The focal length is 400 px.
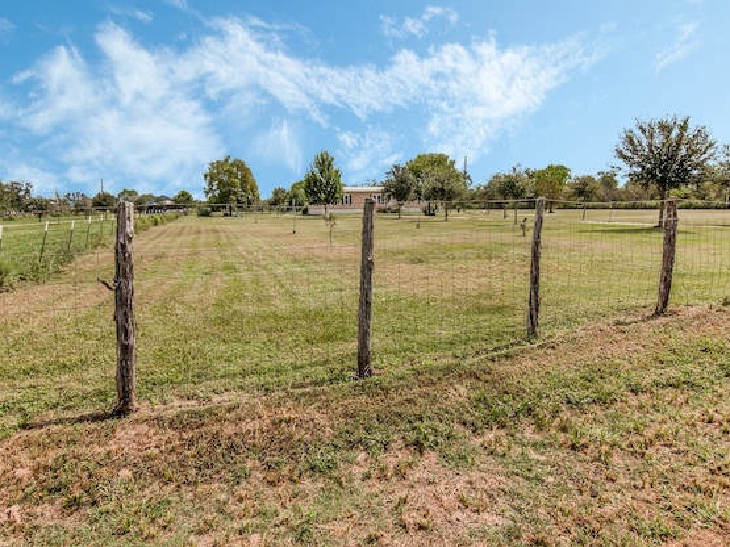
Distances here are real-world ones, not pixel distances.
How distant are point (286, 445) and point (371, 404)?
0.93 meters

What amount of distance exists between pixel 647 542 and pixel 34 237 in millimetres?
29223

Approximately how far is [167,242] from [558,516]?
74.6ft

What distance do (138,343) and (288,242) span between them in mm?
15214

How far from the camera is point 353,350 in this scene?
5491 mm

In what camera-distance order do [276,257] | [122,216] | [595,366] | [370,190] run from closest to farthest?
[122,216], [595,366], [276,257], [370,190]

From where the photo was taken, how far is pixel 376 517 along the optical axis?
2.67m

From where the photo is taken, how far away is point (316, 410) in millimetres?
3863

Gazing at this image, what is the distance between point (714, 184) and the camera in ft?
93.0

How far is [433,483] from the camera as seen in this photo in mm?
2975

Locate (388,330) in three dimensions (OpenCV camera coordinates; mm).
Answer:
(368, 882, 6286)

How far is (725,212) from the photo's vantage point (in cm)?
3369

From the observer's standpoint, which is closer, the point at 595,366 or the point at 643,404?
the point at 643,404

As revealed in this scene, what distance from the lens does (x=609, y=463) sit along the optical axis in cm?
315

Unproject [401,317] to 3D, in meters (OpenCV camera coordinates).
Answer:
(0.64, 0.75, 6.99)

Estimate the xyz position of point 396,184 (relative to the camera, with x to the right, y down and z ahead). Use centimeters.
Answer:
(394, -1107, 4995)

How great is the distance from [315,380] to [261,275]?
721 centimetres

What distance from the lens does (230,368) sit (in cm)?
497

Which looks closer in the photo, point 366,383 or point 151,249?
point 366,383

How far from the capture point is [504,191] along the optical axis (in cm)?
4028

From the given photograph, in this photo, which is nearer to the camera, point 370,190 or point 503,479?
point 503,479

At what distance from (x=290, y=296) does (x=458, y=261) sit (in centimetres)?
641

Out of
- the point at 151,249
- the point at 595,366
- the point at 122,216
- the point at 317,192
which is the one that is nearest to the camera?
the point at 122,216
